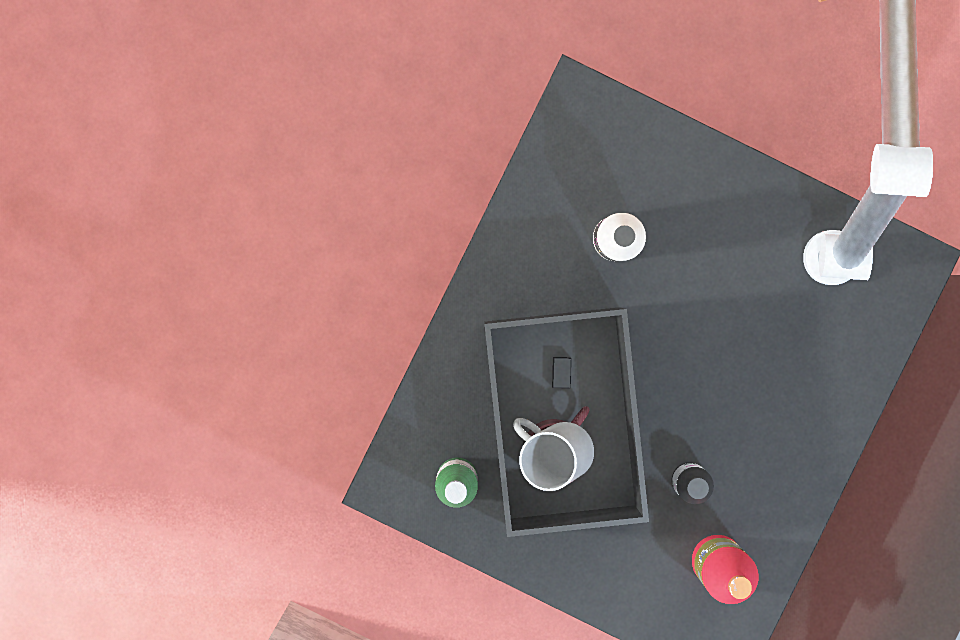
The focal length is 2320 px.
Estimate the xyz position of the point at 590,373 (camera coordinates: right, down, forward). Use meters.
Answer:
(0.162, 0.079, 3.417)

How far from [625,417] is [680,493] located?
15.9 centimetres

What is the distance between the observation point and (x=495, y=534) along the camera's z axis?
11.236 ft

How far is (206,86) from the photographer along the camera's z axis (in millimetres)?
4026

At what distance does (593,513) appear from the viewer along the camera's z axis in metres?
3.370

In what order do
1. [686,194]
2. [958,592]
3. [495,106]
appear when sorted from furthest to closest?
[495,106] > [686,194] > [958,592]

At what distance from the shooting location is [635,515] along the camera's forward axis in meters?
3.286

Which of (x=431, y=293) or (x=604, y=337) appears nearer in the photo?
(x=604, y=337)

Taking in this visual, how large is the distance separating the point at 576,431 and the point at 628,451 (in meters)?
0.164

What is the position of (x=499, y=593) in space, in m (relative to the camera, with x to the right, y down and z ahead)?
(0.034, 0.476, 4.043)

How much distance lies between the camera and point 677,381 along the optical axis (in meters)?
3.420

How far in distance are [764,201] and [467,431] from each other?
0.552 metres

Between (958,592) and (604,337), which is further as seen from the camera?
(604,337)

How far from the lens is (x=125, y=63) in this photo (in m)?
4.025

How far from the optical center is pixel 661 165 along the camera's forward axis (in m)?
3.414

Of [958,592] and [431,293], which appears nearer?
[958,592]

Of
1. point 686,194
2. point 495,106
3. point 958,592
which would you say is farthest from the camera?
point 495,106

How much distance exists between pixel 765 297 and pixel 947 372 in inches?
15.28

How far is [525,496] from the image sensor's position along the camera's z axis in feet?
11.223

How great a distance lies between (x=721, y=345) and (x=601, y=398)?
0.193m

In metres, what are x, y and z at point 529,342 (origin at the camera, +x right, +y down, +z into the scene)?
(0.073, 0.033, 3.416)

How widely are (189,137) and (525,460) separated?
42.64 inches

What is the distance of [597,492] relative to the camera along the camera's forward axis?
342.1 centimetres
